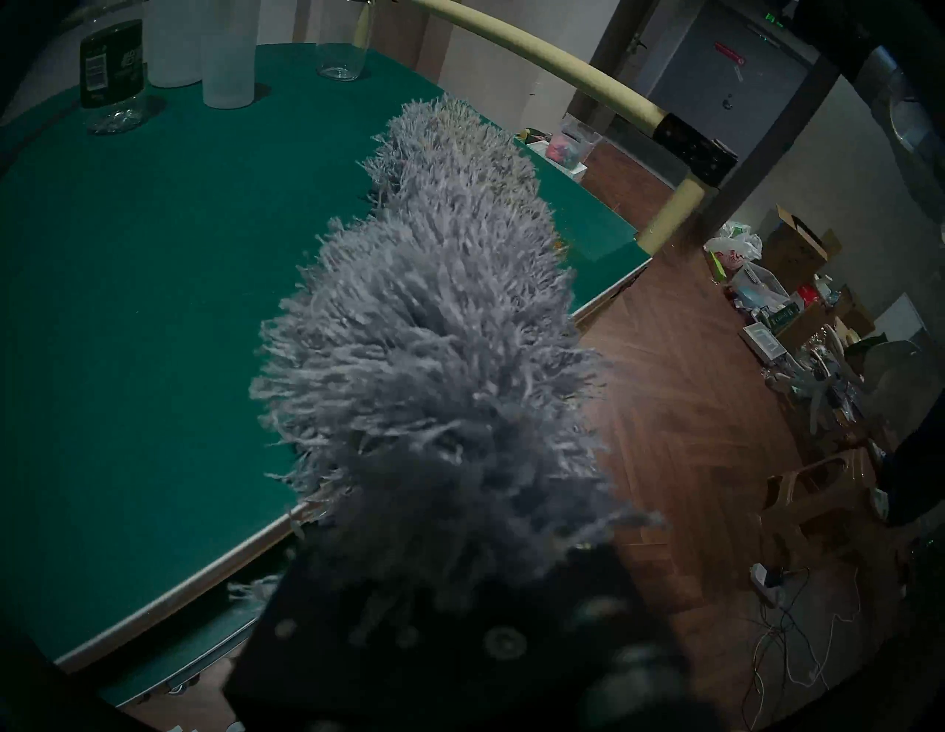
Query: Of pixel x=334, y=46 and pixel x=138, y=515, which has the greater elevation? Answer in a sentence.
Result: Pixel x=334, y=46 is higher.
